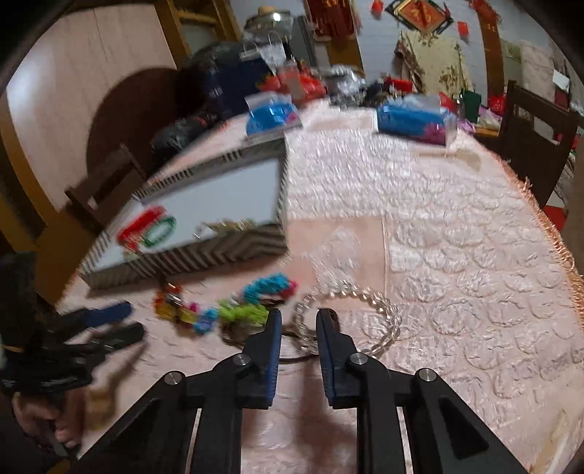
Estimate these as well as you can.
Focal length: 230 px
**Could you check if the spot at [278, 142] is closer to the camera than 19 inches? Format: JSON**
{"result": true}

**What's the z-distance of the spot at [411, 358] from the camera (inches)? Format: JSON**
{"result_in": 4.4}

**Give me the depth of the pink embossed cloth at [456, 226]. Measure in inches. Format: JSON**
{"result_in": 6.6}

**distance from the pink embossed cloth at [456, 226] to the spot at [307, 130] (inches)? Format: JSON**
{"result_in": 15.0}

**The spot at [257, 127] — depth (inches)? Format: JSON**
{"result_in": 18.1}

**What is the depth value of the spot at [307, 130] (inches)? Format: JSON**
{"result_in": 17.0}

